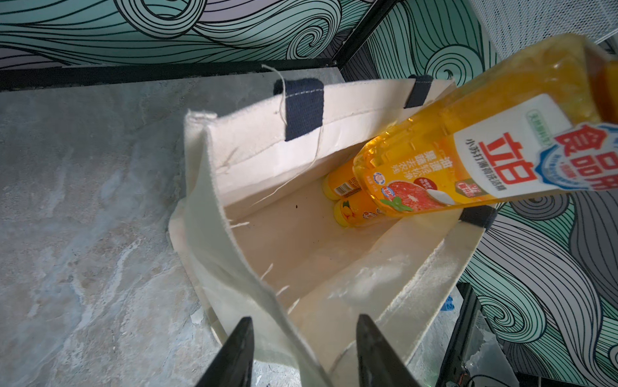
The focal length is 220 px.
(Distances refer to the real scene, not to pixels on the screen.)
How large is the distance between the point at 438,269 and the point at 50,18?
1.553ft

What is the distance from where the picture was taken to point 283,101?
12.9 cm

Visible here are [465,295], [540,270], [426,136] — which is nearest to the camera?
[426,136]

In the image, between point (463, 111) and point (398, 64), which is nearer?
point (463, 111)

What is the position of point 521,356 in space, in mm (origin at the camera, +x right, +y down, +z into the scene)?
(607, 435, 627)

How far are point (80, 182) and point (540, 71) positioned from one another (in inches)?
16.33

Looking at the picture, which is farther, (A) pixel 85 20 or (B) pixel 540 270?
(B) pixel 540 270

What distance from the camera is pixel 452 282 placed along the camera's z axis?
0.182 meters

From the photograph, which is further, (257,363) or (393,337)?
(257,363)

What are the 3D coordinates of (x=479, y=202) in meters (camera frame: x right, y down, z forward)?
(0.146, 0.008, 0.191)

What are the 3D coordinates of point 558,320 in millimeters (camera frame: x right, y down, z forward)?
(614, 293, 544)

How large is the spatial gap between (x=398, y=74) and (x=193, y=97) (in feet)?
1.671

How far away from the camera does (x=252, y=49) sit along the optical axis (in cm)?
45.6

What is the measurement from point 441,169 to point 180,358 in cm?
33.2

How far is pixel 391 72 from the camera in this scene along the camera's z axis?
60.4 centimetres

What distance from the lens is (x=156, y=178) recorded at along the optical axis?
289mm

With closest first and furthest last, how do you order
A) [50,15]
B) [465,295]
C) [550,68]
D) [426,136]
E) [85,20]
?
1. [550,68]
2. [426,136]
3. [50,15]
4. [85,20]
5. [465,295]

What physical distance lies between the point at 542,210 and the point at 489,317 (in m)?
0.343

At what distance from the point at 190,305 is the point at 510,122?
0.347 meters

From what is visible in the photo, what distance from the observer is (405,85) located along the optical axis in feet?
0.746

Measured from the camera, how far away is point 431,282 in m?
0.181

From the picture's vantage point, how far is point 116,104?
291 mm

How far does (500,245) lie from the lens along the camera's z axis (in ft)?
1.882
